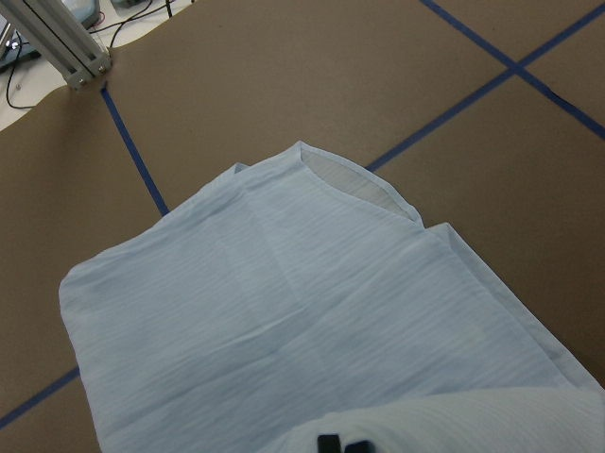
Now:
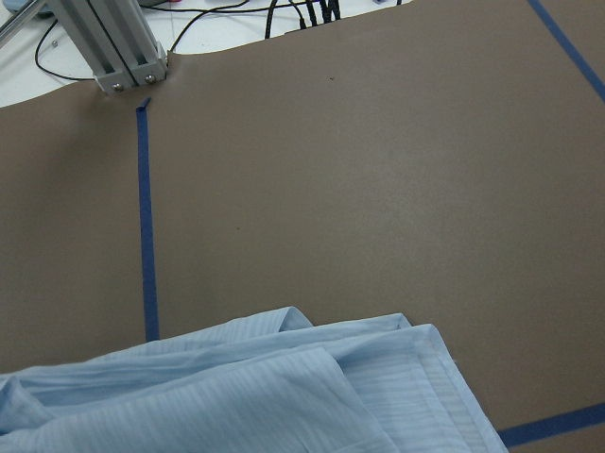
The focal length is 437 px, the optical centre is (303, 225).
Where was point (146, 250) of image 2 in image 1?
[140, 167]
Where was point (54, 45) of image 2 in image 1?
[18, 88]
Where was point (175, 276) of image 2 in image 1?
[163, 174]
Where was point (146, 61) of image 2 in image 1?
[95, 57]
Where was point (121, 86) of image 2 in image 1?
[84, 80]
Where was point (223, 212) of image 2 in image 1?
[180, 129]
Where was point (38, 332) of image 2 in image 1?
[91, 235]
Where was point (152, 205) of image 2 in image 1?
[134, 142]
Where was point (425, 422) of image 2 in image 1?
[328, 183]
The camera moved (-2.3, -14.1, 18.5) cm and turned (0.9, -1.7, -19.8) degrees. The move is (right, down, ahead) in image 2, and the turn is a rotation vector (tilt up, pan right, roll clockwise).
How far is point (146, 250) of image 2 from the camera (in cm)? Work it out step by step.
In image 1: (140, 167)
Lens distortion: small
With the camera's turn undone = (140, 167) rotated by (-0.9, 1.7, 19.8) degrees = (182, 125)
Parallax in y = 125 − 250 = -125 px
Pixels from centre = 125 − 225 = -100 px
Depth = (focal length × move down − pixels from centre × move ahead) / parallax = (437 × (-14.1) − (-100) × 18.5) / (-125) = (-6161.7 − (-1850)) / (-125) = -4311.7 / (-125) = 34.5 cm
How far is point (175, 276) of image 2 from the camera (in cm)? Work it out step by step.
In image 1: (163, 174)
Lens distortion: small
With the camera's turn undone = (163, 174) rotated by (-0.9, 1.7, 19.8) degrees = (201, 140)
Parallax in y = 140 − 276 = -136 px
Pixels from centre = 140 − 225 = -85 px
Depth = (focal length × move down − pixels from centre × move ahead) / parallax = (437 × (-14.1) − (-85) × 18.5) / (-136) = (-6161.7 − (-1572.5)) / (-136) = -4589.2 / (-136) = 33.7 cm
